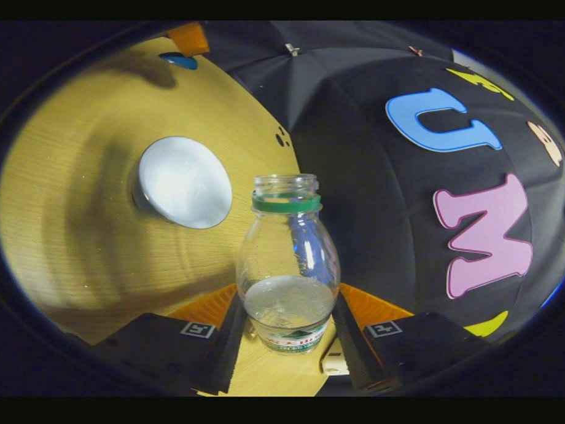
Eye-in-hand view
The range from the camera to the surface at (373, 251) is 46 cm.
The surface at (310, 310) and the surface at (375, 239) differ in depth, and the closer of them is the surface at (310, 310).
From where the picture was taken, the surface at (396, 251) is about 43 cm away.
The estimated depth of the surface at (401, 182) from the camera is 43 cm.
